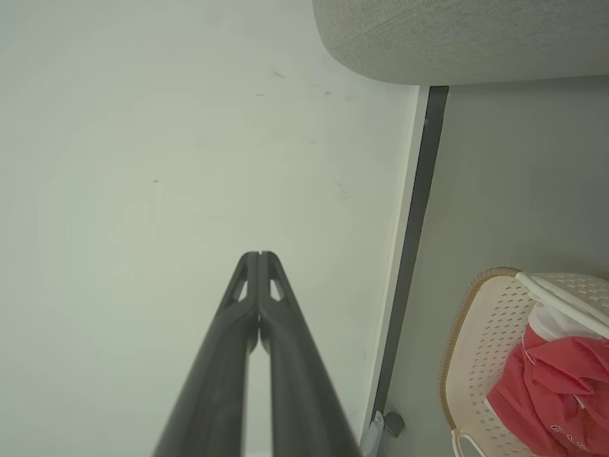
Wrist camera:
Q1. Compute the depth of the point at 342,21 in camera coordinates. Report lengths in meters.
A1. 0.339 meters

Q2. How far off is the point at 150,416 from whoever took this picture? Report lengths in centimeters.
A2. 78.3 centimeters

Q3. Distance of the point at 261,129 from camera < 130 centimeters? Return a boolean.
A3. true

